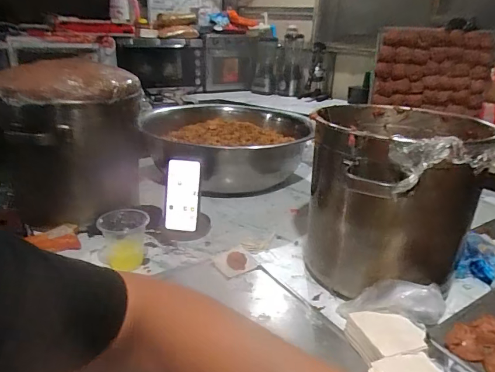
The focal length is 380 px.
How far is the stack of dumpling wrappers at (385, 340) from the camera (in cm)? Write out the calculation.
Edges: (344, 331), (426, 332)
Physical size ≈ 11.7 cm
Apparent size = √((426 − 344)² + (332 − 331)²) = 82 px
Depth = focal length × physical size / apparent size = 380 × 11.7 / 82 = 54.2 cm
